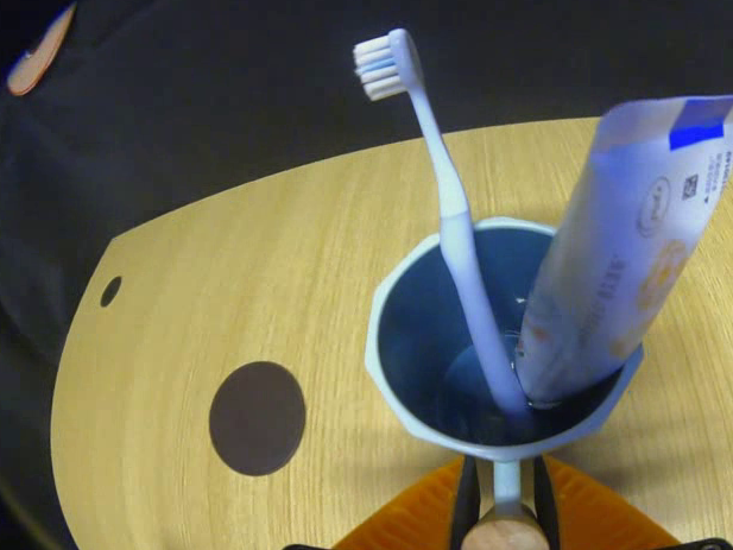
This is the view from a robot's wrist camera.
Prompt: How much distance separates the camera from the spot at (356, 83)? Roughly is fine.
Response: It's about 31 cm away.

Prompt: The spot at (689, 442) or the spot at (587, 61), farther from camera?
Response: It's the spot at (587, 61).

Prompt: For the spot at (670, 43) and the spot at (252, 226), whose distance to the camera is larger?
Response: The spot at (252, 226).

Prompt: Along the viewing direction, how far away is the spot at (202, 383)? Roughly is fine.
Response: Estimated at 28 cm.

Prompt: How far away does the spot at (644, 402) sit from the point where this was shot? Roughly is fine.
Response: Looks like 15 cm.

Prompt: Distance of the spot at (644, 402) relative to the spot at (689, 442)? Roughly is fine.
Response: 4 cm or so.

